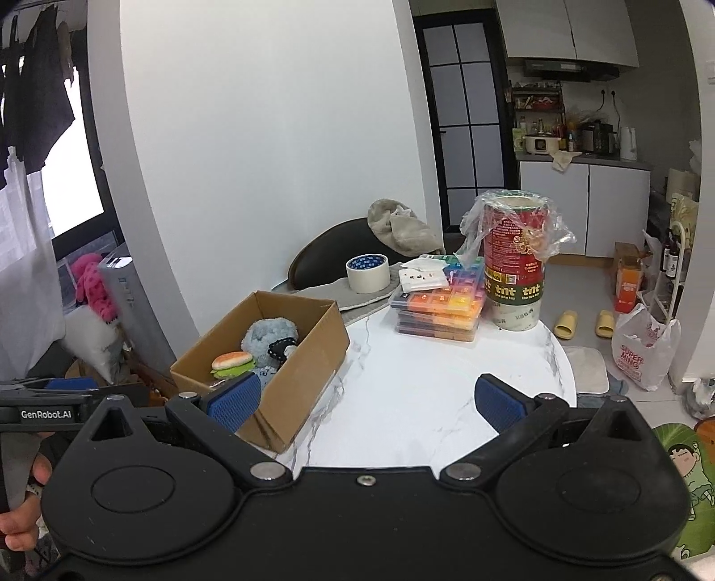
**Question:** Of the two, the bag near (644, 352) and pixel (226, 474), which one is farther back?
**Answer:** the bag near (644, 352)

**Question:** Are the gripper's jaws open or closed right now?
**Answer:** Open

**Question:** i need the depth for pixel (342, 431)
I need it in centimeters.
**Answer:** approx. 38.2 cm

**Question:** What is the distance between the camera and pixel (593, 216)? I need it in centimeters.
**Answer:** approx. 180.2 cm

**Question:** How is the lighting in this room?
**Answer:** The room is fairly evenly lit, with a very bright window on the left.

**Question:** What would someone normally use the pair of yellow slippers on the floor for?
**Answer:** Wearing on the feet indoors

